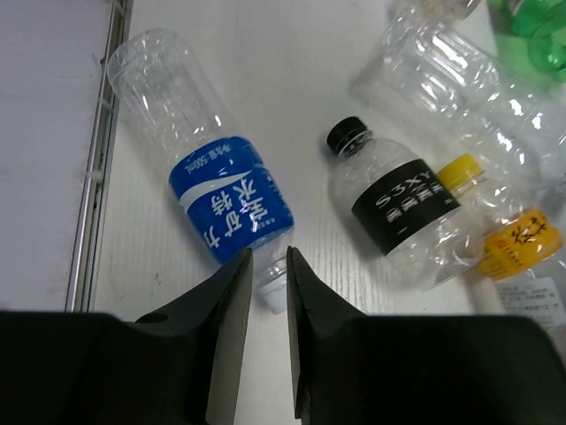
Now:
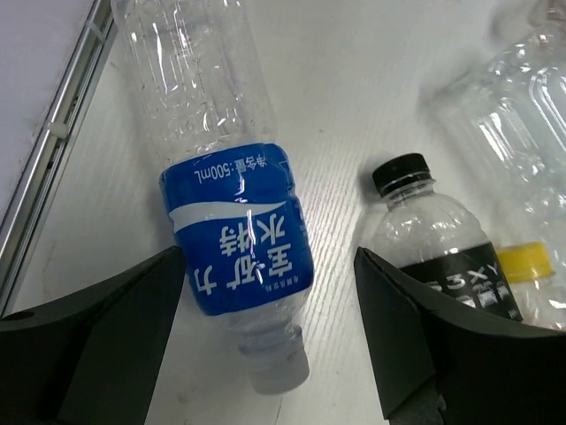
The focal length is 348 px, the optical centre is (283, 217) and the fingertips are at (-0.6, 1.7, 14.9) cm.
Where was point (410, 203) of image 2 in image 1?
[357, 150]
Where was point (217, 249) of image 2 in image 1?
[212, 213]
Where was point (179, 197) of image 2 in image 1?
[181, 187]
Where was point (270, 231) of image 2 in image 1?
[244, 191]
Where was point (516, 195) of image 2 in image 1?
[449, 129]
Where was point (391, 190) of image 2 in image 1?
[342, 147]
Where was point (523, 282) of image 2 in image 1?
[464, 185]
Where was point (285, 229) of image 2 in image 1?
[255, 188]
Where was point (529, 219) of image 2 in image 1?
[464, 143]
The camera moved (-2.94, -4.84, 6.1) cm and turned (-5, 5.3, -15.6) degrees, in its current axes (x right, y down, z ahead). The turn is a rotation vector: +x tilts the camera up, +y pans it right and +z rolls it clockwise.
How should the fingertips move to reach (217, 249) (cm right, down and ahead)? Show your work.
Same point in image 1: (212, 213)
Lens distortion: small
Corrected for the turn = (212, 213) rotated by (5, -5.3, 15.6) degrees = (185, 158)
Shift in y = 158 - 249 = -91 px
Pixels from centre = 158 - 217 = -59 px
Depth = (focal length × move down - pixels from centre × move ahead) / shift = (348 × (-4.84) - (-59) × 6.1) / (-91) = (-1684.32 - (-359.9)) / (-91) = -1324.42 / (-91) = 14.6 cm
Right of the camera = (x - centre x) × depth / focal length = (217 - 283) × 14.6 / 348 = -2.8 cm
Down from the camera = (y - centre y) × depth / focal length = (249 - 217) × 14.6 / 348 = 1.3 cm
From the fingertips = (right, down, depth) - fingertips = (-2.8, 1.3, 14.6) - (-0.6, 1.7, 14.9) = (-2.2, -0.4, -0.3) cm
Between the fingers? maybe
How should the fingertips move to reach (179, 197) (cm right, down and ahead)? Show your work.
Same point in image 1: (181, 187)
Lens distortion: small
Corrected for the turn = (181, 187) rotated by (5, -5.3, 15.6) degrees = (160, 123)
Shift in y = 123 - 197 = -74 px
Pixels from centre = 123 - 217 = -94 px
Depth = (focal length × move down - pixels from centre × move ahead) / shift = (348 × (-4.84) - (-94) × 6.1) / (-74) = (-1684.32 - (-573.4)) / (-74) = -1110.92 / (-74) = 15.0 cm
Right of the camera = (x - centre x) × depth / focal length = (179 - 283) × 15.0 / 348 = -4.5 cm
Down from the camera = (y - centre y) × depth / focal length = (197 - 217) × 15.0 / 348 = -0.9 cm
From the fingertips = (right, down, depth) - fingertips = (-4.5, -0.9, 15.0) - (-0.6, 1.7, 14.9) = (-3.9, -2.6, 0.1) cm
Between the fingers? no
